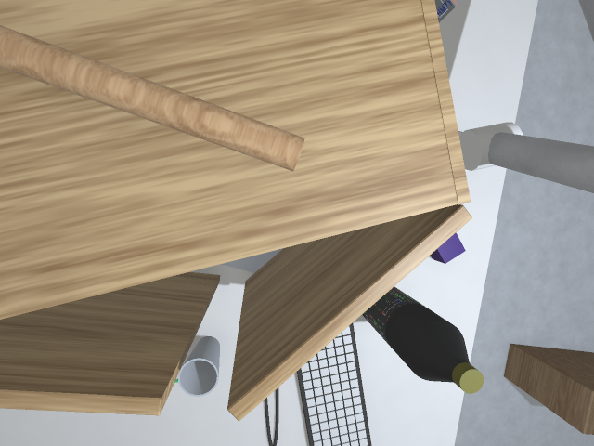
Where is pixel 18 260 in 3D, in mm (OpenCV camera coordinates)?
(-194, 26, 233)

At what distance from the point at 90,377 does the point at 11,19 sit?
0.862 ft

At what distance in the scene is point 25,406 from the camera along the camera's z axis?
24.1 centimetres

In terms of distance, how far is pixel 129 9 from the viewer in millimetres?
229

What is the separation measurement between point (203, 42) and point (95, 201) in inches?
5.35

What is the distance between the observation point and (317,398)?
2.239ft

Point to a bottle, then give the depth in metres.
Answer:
(423, 340), 0.449 metres

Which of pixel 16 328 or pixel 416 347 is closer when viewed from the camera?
pixel 16 328

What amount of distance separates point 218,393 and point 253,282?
268 millimetres

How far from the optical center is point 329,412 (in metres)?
0.689

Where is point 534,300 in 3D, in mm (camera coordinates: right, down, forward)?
(1065, 348, 1499)

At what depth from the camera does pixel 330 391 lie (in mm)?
685

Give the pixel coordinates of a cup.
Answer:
(200, 372)

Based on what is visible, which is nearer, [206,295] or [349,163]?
[349,163]

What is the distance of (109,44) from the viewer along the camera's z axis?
0.752ft

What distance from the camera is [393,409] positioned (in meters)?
0.723

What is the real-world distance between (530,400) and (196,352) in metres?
1.681

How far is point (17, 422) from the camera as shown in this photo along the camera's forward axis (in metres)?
0.633

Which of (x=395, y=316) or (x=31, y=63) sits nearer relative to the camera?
(x=31, y=63)

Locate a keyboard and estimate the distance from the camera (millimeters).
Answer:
[335,395], 686 millimeters
